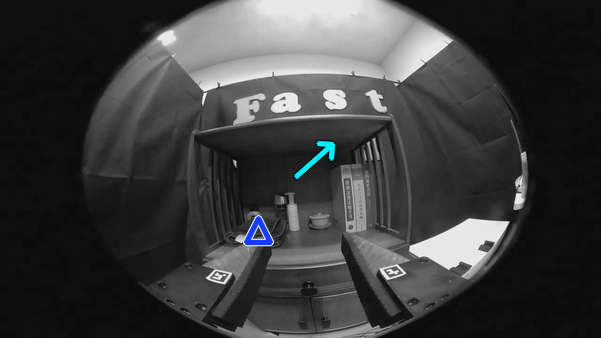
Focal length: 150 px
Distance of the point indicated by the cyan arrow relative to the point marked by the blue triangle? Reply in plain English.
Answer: A straight line from the point marked by the blue triangle to the point indicated by the cyan arrow would be 44 centimeters long.
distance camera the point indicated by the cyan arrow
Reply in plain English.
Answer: Seen from the camera, the point indicated by the cyan arrow lies at a depth of 58 centimeters.
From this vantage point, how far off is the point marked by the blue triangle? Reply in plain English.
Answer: The point marked by the blue triangle has a depth from the camera of 43 centimeters.
